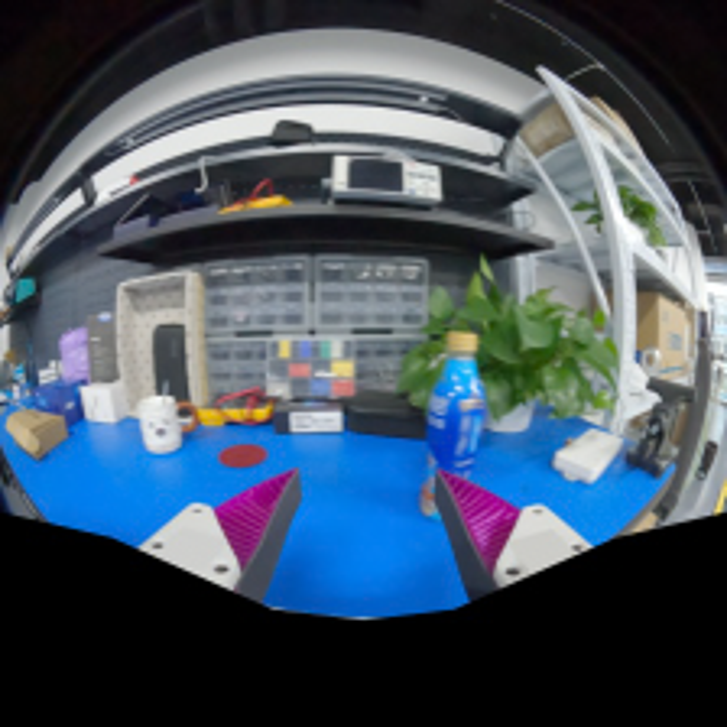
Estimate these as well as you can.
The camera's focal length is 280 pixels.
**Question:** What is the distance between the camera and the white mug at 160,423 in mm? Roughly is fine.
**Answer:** 387 mm.

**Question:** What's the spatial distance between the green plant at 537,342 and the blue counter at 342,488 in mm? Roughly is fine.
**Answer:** 342 mm.

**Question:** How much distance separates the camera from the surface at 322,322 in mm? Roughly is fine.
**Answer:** 652 mm.

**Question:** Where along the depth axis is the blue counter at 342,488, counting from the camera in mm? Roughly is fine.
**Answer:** 370 mm.

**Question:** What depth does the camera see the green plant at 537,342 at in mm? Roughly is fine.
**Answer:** 345 mm.

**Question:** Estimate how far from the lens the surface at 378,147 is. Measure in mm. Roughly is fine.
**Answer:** 549 mm.

